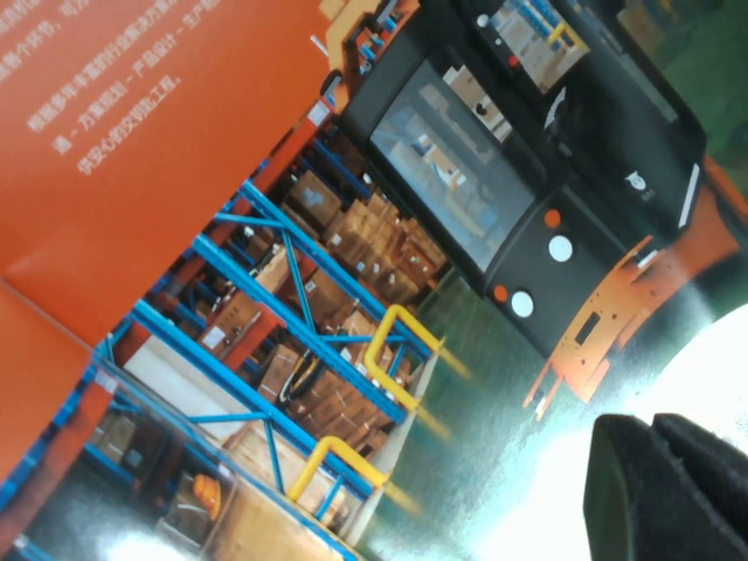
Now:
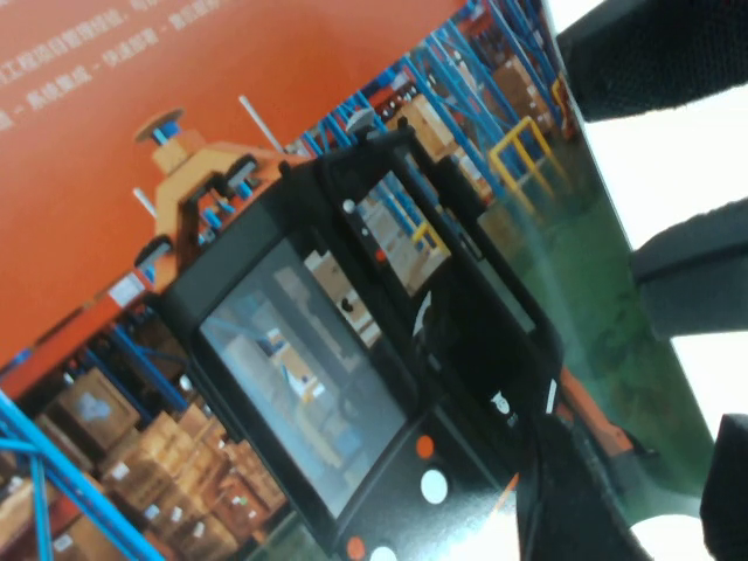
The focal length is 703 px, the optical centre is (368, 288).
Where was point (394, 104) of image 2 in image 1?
out of view
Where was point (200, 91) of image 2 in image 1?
out of view
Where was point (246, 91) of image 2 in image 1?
out of view
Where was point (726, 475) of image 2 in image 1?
on the gripper
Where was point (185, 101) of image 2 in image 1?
out of view
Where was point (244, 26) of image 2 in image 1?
out of view
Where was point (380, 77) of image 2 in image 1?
out of view
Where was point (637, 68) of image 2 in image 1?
out of view
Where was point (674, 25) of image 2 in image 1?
out of view
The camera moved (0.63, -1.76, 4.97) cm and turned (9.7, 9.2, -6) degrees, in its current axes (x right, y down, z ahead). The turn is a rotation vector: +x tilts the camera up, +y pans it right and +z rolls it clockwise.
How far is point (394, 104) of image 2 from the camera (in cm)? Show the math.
Match in image 1: out of view, so can't triangulate
Estimated depth ≈ 17.8 cm
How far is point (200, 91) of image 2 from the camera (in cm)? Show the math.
Match in image 1: out of view, so can't triangulate
Estimated depth ≈ 15.0 cm
